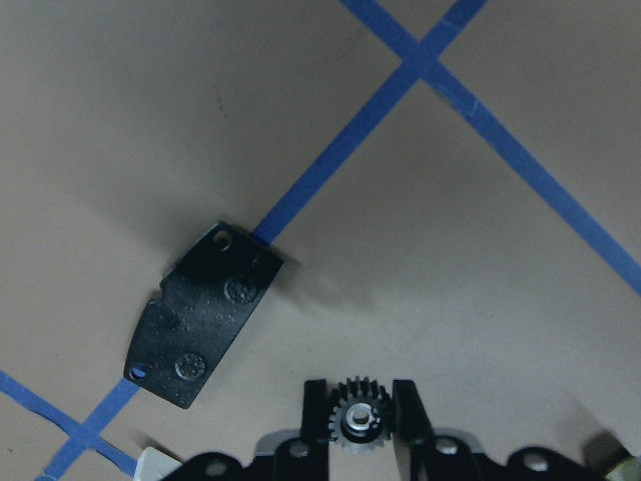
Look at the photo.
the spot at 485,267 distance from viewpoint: 206 mm.
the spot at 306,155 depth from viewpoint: 186 mm.
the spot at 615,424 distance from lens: 232 mm.
